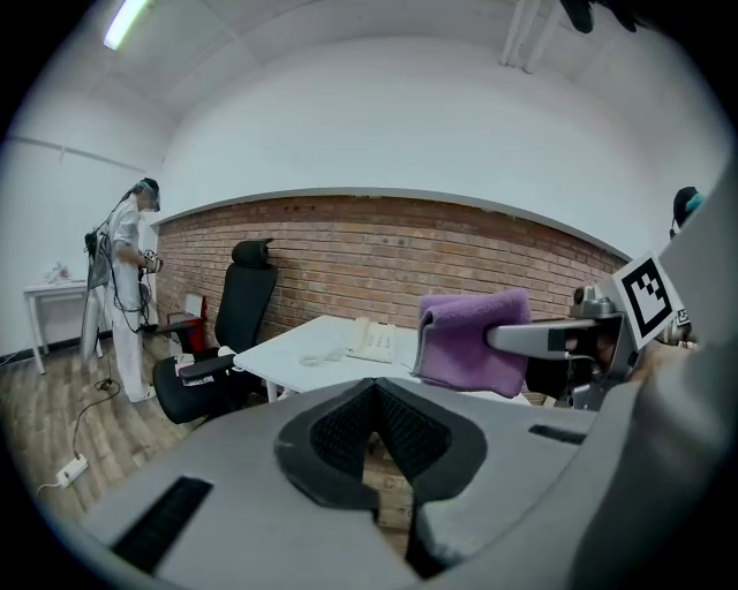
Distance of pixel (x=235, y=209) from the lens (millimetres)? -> approximately 1048 millimetres
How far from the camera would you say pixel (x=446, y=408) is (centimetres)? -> approximately 6.3 centimetres
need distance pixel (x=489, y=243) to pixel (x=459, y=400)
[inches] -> approximately 39.2 inches
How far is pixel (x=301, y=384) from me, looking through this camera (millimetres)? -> approximately 363 millimetres
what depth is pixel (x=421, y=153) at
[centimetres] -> approximately 68.8 centimetres
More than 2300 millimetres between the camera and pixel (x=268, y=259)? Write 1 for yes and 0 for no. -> 0
